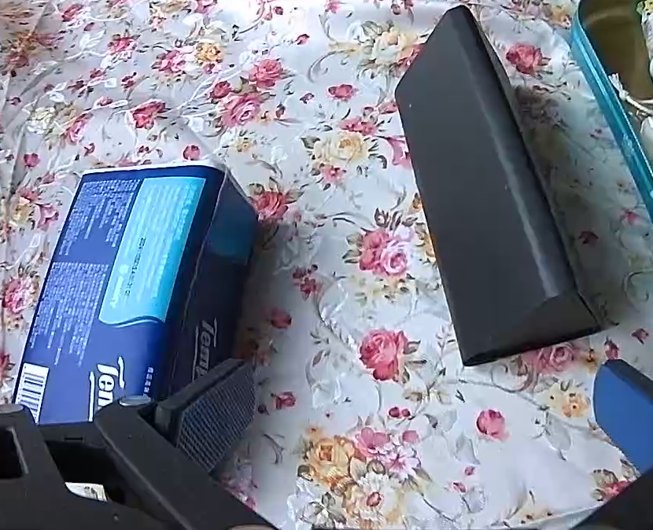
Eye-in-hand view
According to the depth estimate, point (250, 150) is 338mm from the camera.
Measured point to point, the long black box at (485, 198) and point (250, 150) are 159mm apart.
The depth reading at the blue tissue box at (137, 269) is 252mm.
